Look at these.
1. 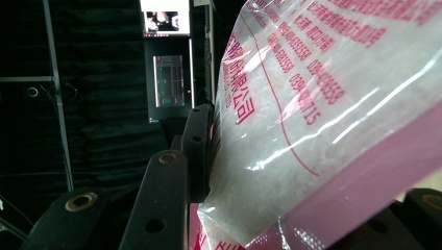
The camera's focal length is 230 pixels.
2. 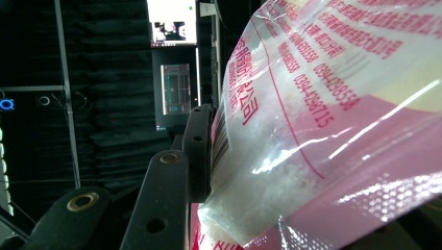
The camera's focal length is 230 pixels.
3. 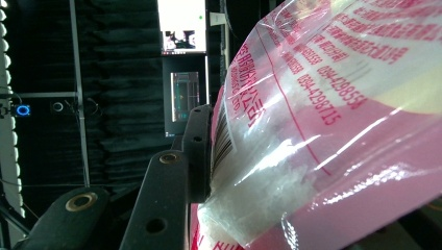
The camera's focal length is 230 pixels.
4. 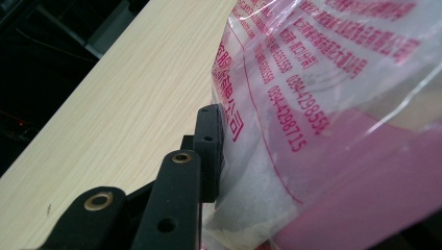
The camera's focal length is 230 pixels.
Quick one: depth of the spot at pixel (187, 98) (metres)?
0.24 m
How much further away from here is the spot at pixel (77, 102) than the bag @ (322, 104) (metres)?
0.33 m
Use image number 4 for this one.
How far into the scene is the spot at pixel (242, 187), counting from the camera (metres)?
0.08 m
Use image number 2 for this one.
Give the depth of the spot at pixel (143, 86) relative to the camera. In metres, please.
1.86 m
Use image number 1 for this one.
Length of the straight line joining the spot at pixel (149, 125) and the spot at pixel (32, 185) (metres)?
1.19 m
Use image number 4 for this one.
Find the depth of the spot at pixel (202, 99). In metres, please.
0.23 m
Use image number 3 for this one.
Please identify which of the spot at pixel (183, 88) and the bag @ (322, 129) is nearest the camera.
the bag @ (322, 129)
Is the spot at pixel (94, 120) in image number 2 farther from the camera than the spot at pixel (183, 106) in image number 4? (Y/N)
Y
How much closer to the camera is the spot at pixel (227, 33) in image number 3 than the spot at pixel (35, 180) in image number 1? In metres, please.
0.72 m
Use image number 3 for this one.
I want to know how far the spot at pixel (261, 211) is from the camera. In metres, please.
0.07 m
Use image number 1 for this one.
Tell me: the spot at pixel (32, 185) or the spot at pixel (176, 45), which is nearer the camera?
the spot at pixel (176, 45)
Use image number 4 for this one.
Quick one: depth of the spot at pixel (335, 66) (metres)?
0.07 m
